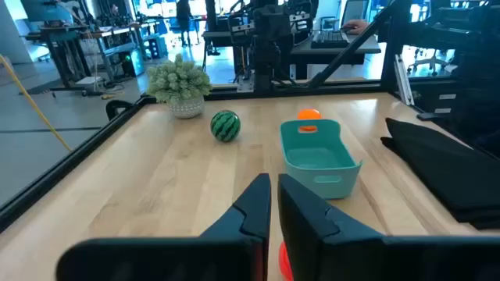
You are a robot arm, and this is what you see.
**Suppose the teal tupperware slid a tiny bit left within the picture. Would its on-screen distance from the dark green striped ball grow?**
no

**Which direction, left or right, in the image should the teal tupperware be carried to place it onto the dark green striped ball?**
left

